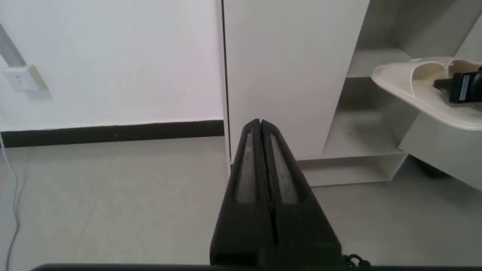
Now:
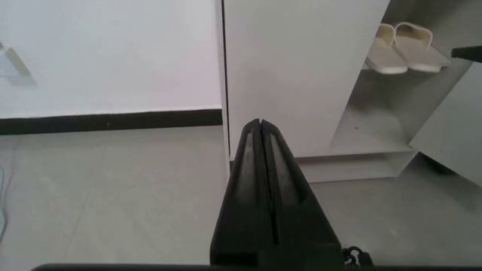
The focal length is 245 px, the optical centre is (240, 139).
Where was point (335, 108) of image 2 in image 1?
[326, 111]
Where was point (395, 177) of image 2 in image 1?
[388, 181]
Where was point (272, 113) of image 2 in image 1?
[268, 117]
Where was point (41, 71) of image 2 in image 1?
[58, 85]
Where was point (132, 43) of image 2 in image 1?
[141, 59]
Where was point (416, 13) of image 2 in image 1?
[395, 29]
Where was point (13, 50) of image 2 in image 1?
[34, 67]
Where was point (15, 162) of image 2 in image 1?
[27, 171]
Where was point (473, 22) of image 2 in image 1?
[442, 34]
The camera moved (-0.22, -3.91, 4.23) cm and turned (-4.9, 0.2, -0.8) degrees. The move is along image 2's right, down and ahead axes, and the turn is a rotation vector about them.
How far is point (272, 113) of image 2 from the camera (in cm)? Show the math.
Match in image 1: (268, 117)
Lens distortion: small
Without the rotation = (268, 117) rotated by (4.9, -0.2, 0.8) degrees = (268, 96)
Shift in y = 96 − 113 = -17 px
Pixels from centre = 96 − 139 = -43 px
Depth = (focal length × move down − pixels from centre × move ahead) / shift = (245 × (-3.91) − (-43) × 4.23) / (-17) = (-957.95 − (-181.89)) / (-17) = -776.06 / (-17) = 45.7 cm
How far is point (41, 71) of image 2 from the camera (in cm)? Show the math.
Match in image 1: (58, 85)
Lens distortion: small
Without the rotation = (58, 85) rotated by (4.9, -0.2, 0.8) degrees = (53, 60)
Shift in x = 53 − 41 = 12 px
Pixels from centre = 53 − 240 = -187 px
Depth = (focal length × move right − pixels from centre × move ahead) / shift = (245 × (-0.22) − (-187) × 4.23) / 12 = (-53.9 − (-791.01)) / 12 = 737.11 / 12 = 61.4 cm
